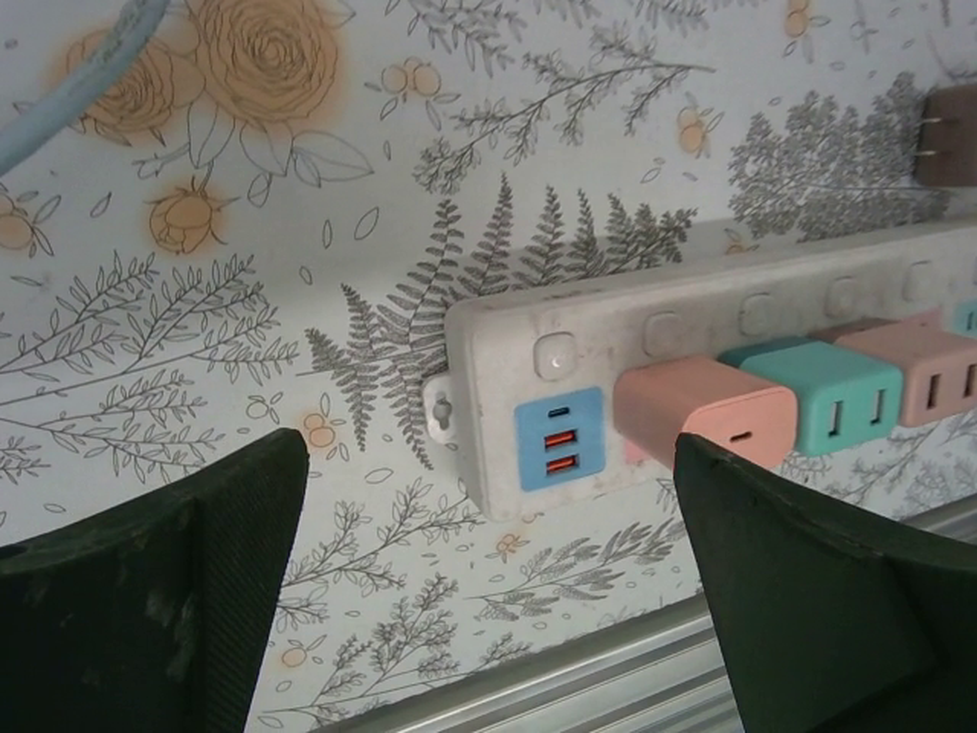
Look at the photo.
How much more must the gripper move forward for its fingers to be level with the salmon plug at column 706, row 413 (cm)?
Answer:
2.2 cm
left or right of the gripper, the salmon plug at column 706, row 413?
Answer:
right
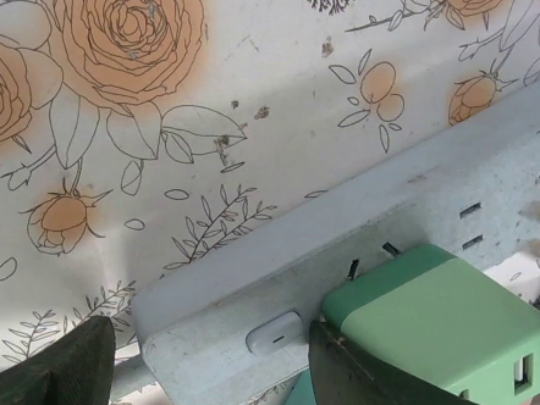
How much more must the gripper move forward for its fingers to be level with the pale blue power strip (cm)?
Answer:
1.9 cm
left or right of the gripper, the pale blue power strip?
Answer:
right
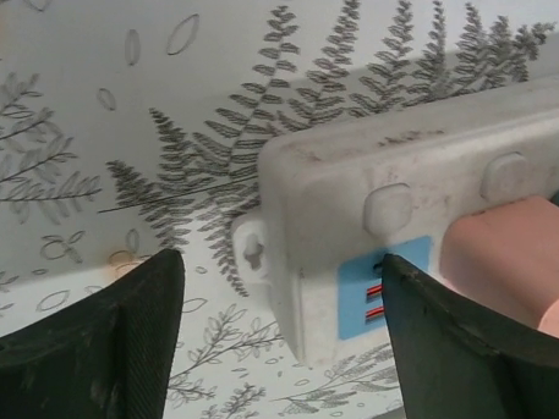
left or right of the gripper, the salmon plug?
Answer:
right
